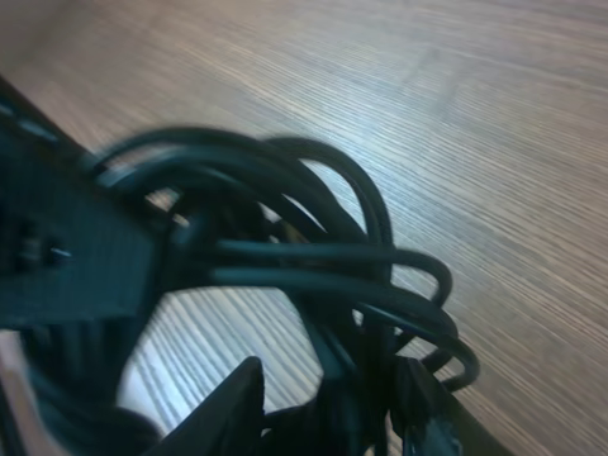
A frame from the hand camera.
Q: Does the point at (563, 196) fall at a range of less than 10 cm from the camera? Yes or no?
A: no
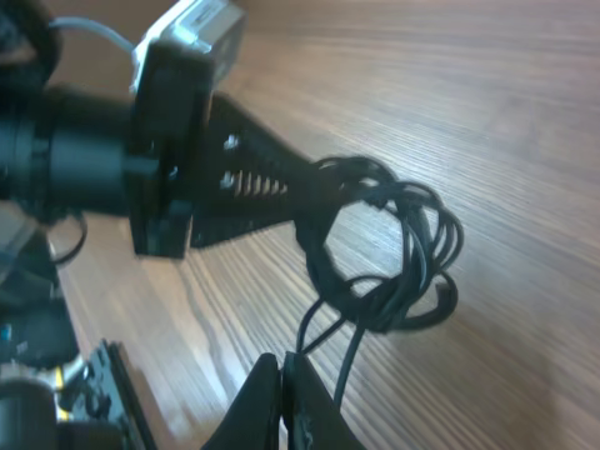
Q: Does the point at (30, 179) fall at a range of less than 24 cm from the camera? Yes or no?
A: yes
